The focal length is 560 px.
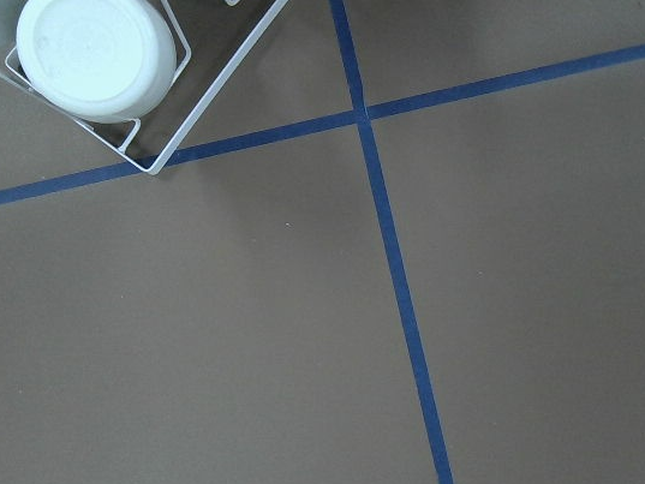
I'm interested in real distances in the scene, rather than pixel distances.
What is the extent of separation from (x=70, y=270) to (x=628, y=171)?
15.51 inches

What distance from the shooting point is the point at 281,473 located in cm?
38.4

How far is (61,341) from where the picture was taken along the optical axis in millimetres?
390

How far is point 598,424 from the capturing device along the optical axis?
1.248 ft

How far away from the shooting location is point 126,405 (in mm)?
388

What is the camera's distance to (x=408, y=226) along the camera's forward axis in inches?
15.27

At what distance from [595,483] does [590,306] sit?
11.9cm

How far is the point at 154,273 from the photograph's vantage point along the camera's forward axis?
0.39 metres

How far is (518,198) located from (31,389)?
36.5 centimetres

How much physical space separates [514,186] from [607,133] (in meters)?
0.07

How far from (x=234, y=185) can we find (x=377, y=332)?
0.14 metres

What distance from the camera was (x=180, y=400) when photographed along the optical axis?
1.269 ft

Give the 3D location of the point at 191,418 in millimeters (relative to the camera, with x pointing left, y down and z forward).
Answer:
(91, 123, 386)

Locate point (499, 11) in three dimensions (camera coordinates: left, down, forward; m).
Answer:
(-0.123, -0.161, 0.392)

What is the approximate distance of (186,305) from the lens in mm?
389

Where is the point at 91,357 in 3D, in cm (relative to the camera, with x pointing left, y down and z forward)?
(16.2, 8.1, 38.9)

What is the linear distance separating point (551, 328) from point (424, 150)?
15.0 cm

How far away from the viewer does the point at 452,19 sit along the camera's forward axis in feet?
1.29
